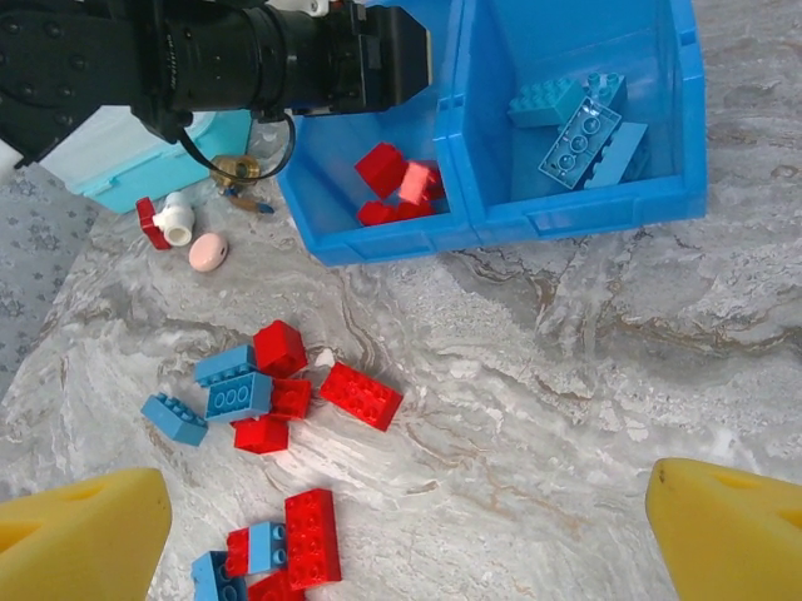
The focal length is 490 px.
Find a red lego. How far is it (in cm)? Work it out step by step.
Location: (313, 551)
Endpoints: (287, 541), (336, 536)
Size in pixels = √((336 - 287)² + (541 - 536)²) = 49 px
Physical size ≈ 3.6 cm
Depth = focal length × physical size / size in pixels = 490 × 3.6 / 49 = 36.0 cm
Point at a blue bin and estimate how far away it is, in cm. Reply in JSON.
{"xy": [496, 46], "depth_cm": 43.1}
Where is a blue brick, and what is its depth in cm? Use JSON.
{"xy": [171, 416], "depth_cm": 45.2}
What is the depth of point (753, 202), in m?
0.333
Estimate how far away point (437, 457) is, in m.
0.354
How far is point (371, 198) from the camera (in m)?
0.504
